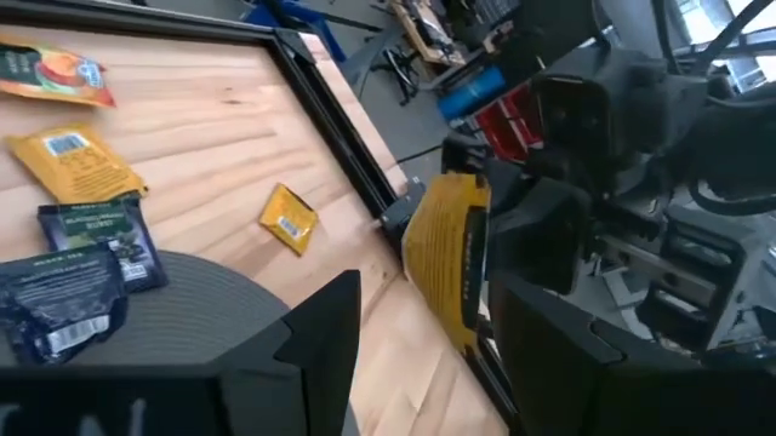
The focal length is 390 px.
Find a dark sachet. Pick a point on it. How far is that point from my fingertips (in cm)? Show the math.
Where the fingertips would meet: pixel (427, 290), depth ≈ 11.0 cm
Dark sachet: pixel (63, 292), depth ≈ 24.4 cm
Ahead = object depth - fingertip depth = 24.4 - 11.0 = 13.4 cm
Right of the fingertips ≈ -21.6 cm
Down from the fingertips ≈ 2.5 cm
Distance = √(ahead² + right² + down²) = √(13.4² + (-21.6)² + 2.5²) = 25.5 cm
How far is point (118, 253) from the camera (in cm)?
28.1
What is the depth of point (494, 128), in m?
4.377
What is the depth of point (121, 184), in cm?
31.7
